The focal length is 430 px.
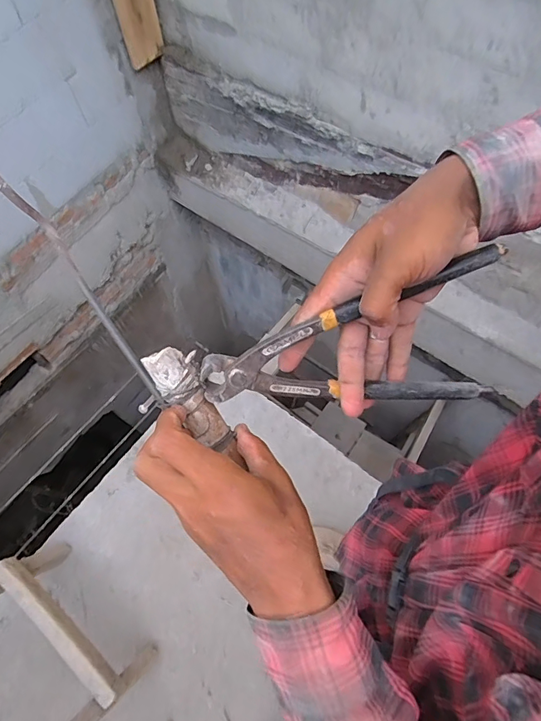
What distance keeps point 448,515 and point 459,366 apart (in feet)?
6.236

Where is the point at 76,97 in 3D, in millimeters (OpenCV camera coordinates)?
(-840, -1141, 1868)

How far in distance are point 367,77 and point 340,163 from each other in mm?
372

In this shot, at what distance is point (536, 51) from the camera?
1.158 m

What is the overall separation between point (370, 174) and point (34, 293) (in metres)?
1.697

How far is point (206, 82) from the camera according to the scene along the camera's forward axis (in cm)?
201.1

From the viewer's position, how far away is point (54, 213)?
205.7cm

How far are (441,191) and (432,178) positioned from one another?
1.3cm

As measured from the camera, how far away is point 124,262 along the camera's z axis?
2676 mm

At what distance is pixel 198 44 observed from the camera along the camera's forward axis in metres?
1.906

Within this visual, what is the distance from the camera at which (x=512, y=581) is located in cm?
24.6

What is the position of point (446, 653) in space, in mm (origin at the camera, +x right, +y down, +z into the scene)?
(132, 220, 324)

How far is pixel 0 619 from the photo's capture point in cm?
139.0

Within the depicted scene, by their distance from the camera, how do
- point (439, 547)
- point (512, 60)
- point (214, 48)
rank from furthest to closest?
point (214, 48) > point (512, 60) > point (439, 547)

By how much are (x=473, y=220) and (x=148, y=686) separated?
149.3 cm

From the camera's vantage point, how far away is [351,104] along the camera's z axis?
164.8cm

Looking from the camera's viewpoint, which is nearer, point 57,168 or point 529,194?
point 529,194

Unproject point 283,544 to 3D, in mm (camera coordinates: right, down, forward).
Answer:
(7, 108, 253)

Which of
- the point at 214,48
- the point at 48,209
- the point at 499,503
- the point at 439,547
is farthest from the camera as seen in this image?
the point at 48,209

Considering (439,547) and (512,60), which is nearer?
(439,547)

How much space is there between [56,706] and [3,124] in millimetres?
2044

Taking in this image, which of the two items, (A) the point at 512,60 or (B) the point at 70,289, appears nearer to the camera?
(A) the point at 512,60

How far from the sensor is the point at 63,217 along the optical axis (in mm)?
2093
